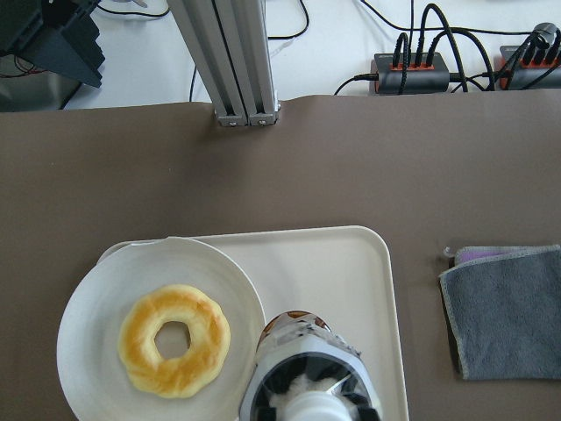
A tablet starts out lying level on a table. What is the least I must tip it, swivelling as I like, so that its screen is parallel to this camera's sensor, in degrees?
approx. 12 degrees
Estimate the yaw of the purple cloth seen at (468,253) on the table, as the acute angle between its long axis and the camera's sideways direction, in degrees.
approx. 11 degrees
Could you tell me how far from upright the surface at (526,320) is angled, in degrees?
approx. 88 degrees
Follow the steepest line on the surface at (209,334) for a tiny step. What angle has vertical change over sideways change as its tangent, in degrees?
approx. 8 degrees
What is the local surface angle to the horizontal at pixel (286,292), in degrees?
approx. 1 degree
